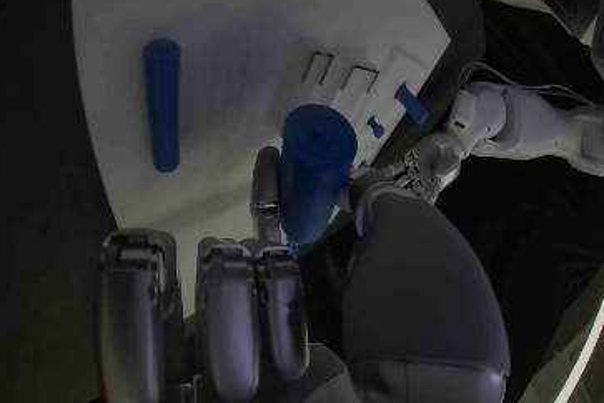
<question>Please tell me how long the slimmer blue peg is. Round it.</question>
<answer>5 centimetres</answer>
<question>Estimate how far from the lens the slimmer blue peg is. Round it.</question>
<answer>8 centimetres</answer>
